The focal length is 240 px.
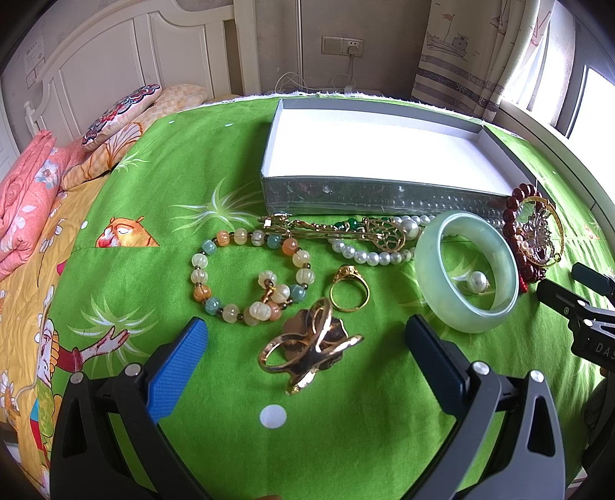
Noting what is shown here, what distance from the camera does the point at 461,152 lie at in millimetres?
226

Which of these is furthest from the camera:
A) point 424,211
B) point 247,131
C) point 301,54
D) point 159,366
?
point 301,54

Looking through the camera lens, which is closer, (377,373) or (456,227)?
(377,373)

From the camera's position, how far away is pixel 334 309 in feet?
0.39

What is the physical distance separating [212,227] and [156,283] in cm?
5.4

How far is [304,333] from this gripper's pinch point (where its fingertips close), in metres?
0.03

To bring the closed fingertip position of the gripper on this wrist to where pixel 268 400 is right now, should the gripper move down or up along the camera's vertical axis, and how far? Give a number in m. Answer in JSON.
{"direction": "down", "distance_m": 0.033}

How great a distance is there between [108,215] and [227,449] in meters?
0.21

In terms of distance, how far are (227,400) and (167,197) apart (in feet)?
0.54

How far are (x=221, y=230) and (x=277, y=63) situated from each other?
0.96m

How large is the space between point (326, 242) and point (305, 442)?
0.11m

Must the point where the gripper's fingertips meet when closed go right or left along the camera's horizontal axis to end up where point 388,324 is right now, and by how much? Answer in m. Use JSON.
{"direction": "right", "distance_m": 0.042}

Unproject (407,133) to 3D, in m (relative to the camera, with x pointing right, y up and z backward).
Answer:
(0.122, 0.143, -0.240)

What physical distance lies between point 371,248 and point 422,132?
21.1 cm

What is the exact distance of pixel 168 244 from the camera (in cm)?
14.4

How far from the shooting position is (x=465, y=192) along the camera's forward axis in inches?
5.31

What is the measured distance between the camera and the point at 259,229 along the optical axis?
15.1cm

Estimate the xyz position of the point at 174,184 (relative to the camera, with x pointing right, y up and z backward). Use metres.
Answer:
(-0.120, 0.062, -0.185)

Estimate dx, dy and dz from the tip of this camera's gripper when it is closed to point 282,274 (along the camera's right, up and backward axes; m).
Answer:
(-0.013, 0.023, -0.001)

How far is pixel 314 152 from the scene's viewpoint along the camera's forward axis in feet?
0.67

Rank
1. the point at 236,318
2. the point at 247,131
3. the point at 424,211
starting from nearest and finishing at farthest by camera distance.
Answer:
the point at 236,318, the point at 424,211, the point at 247,131

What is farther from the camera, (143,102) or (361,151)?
(143,102)

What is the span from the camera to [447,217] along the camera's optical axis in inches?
4.74

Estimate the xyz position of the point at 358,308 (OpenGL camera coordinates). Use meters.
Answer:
(0.027, -0.029, -0.118)

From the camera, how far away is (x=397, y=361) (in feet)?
0.33

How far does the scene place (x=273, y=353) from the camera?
0.11 meters

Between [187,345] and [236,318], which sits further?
[236,318]
